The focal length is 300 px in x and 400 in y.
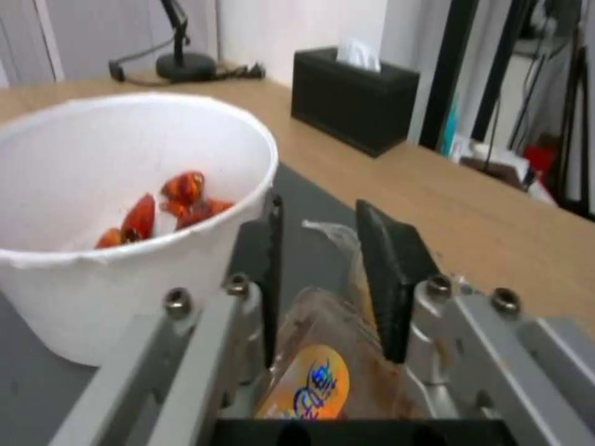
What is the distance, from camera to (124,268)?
0.170 meters

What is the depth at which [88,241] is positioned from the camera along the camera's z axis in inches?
11.65

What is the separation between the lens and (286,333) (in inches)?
8.90

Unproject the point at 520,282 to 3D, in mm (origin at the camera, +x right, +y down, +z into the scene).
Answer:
(242, 49, 324)

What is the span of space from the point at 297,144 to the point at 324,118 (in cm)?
8.8

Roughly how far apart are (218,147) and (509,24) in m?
1.188

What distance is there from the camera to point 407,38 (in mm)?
668

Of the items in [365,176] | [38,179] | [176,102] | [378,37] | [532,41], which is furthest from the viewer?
[532,41]

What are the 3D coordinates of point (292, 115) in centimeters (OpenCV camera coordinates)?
(-1.2, -16.4, 61.4)

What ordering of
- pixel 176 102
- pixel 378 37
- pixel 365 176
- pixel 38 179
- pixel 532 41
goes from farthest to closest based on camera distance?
pixel 532 41 > pixel 378 37 > pixel 365 176 > pixel 176 102 > pixel 38 179

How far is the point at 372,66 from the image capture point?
0.543m

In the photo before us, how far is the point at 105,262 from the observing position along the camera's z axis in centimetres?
15.9

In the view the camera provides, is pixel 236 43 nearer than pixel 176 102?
No

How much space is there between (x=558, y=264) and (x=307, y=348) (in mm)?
332

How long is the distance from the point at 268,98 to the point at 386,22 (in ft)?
0.898

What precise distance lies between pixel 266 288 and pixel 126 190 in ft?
0.963

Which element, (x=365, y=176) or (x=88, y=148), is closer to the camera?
(x=88, y=148)

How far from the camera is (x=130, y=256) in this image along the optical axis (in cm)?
16.4

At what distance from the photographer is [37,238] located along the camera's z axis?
25.5 cm

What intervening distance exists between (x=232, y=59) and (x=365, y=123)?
0.517m

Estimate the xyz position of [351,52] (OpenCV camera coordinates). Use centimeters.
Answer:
(10.2, -24.6, 57.8)

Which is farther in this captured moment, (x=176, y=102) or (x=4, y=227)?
(x=176, y=102)

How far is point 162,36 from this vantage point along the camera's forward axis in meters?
0.940
